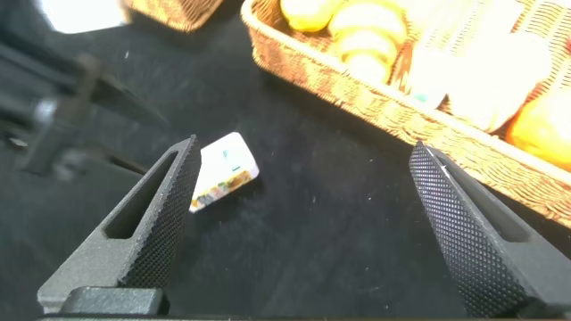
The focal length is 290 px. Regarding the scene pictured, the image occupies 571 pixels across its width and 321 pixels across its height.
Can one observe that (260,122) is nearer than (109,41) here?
Yes

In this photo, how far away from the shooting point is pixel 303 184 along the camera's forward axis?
0.30 meters

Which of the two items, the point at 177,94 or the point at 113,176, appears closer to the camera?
the point at 113,176

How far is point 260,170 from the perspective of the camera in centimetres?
31.2

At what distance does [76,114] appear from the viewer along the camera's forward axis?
0.648ft

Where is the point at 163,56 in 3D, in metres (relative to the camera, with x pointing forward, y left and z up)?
(0.374, 0.156, 0.139)

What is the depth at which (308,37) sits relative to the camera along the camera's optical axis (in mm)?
361

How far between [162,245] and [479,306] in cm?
9.4

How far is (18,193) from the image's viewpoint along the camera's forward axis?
0.33 meters

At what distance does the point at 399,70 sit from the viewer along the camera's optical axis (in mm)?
292

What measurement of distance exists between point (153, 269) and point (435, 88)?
0.862 ft

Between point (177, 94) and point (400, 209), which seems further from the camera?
point (177, 94)

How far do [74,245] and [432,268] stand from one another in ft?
1.18

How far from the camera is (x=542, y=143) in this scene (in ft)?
0.76

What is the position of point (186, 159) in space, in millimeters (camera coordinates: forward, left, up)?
(112, 38, 2)

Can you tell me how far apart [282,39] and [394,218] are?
20.6 cm

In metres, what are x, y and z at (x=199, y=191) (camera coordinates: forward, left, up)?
(0.273, 0.079, -0.026)

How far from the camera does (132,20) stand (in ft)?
1.32

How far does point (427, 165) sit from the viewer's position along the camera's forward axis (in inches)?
4.54

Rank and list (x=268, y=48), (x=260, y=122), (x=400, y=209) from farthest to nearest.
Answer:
(x=260, y=122) → (x=268, y=48) → (x=400, y=209)

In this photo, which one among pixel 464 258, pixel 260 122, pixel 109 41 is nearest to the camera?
pixel 464 258

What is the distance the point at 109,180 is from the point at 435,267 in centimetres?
34.9

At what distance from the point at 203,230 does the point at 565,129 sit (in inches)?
12.73
